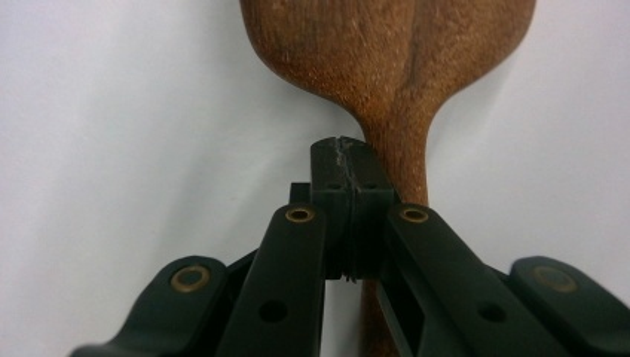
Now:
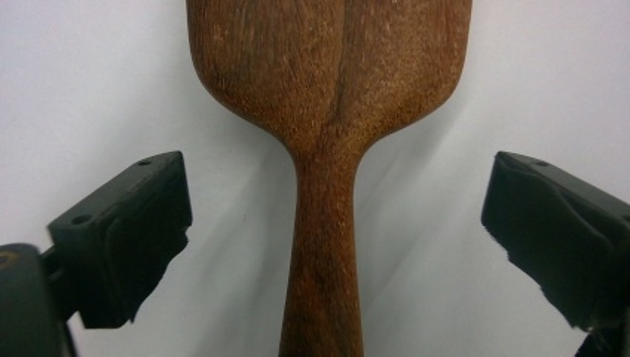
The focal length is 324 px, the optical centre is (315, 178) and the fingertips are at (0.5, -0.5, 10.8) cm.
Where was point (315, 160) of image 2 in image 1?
[390, 127]
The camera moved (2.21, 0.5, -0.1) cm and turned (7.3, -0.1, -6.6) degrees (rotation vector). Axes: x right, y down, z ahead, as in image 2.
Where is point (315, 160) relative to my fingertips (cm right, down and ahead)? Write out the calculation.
Same point in image 1: (390, 127)
Lens distortion: small
With the camera's turn undone = (390, 127) rotated by (-7.3, 0.1, 6.6) degrees = (393, 177)
Disparity in x = 393 - 315 = 78 px
Pixels from centre = 393 - 315 = 78 px
Depth = (focal length * move right - pixels from centre * move ahead) / disparity = (324 * 2.21 - 78 * (-0.1)) / 78 = (716.04 - (-7.8)) / 78 = 723.84 / 78 = 9.3 cm
Right of the camera = (x - centre x) * depth / focal length = (315 - 315) * 9.3 / 324 = 0.0 cm
Down from the camera = (y - centre y) * depth / focal length = (160 - 178) * 9.3 / 324 = -0.5 cm
From the fingertips = (right, down, depth) - fingertips = (0.0, -0.5, 9.3) - (0.5, -0.5, 10.8) = (-0.5, 0.0, -1.5) cm
Would closing now pinch that exact spot? yes
